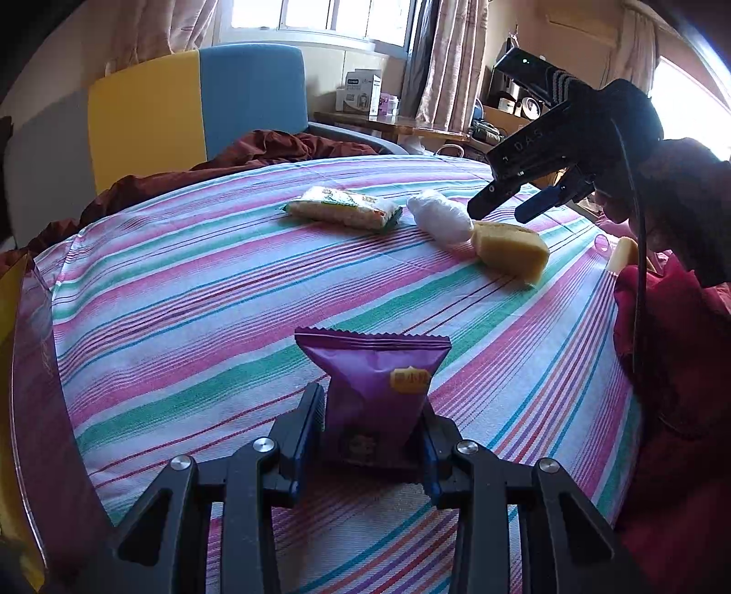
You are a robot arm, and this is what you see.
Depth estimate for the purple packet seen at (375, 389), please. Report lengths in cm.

8.8 cm.

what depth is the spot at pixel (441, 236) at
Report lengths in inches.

9.3 in.

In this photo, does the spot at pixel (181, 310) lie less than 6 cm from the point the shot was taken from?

No.

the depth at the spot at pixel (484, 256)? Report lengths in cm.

21.7 cm.

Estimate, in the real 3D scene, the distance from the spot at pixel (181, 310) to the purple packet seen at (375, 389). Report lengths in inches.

5.3 in.

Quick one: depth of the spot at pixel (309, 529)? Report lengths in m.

0.081 m.

